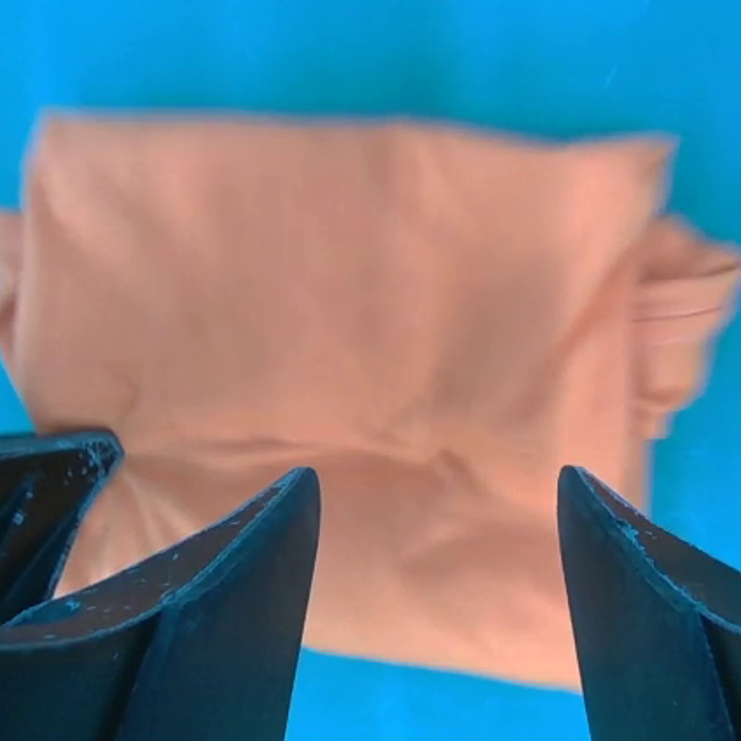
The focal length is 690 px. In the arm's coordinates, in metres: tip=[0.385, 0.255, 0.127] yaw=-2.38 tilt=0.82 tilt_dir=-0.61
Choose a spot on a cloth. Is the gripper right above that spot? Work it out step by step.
Cloth: at (434, 313)
Spot straight below the gripper: (495, 427)
Offset right in the image ≈ -0.021 m
Offset up in the image ≈ 0.039 m
Image right, in the arm's axes = (cos(yaw), sin(yaw)) = (cos(-2.38), sin(-2.38)) = (-0.724, -0.690)
Image up, in the arm's axes = (-sin(yaw), cos(yaw)) = (0.690, -0.724)
Move = offset right × image right + offset up × image up = -0.021 × (-0.724, -0.690) + 0.039 × (0.690, -0.724) = (0.042, -0.014) m
Target = tip + move = (0.385, 0.255) + (0.042, -0.014) = (0.427, 0.241) m
Distance to move = √(0.042² + (-0.014)²) = 0.044 m
Lined up (within 0.02 m)? 0.044 ≥ 0.02, so no
